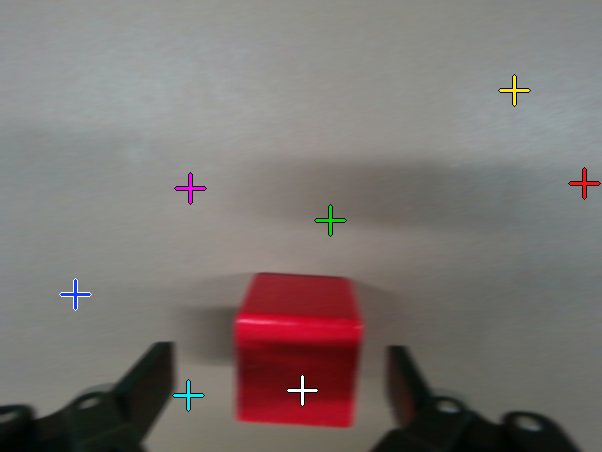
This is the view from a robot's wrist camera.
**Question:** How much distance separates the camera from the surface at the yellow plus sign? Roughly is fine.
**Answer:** Close to 164 millimeters.

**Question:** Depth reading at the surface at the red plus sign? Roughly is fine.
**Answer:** The surface at the red plus sign sits about 172 millimeters away.

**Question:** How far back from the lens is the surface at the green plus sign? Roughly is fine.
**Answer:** 181 millimeters or so.

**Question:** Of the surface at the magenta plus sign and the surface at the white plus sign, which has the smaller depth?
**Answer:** The surface at the white plus sign is closer to the camera.

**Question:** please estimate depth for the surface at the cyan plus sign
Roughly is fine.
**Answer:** The surface at the cyan plus sign sits about 207 millimeters away.

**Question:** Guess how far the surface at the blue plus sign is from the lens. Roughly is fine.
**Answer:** 195 millimeters, roughly.

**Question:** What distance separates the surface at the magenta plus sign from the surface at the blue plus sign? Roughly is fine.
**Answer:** Approximately 88 millimeters.

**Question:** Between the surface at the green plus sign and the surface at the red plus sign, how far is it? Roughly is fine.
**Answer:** About 122 millimeters.

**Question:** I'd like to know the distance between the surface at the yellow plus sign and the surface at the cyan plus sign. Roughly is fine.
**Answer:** approx 229 millimeters

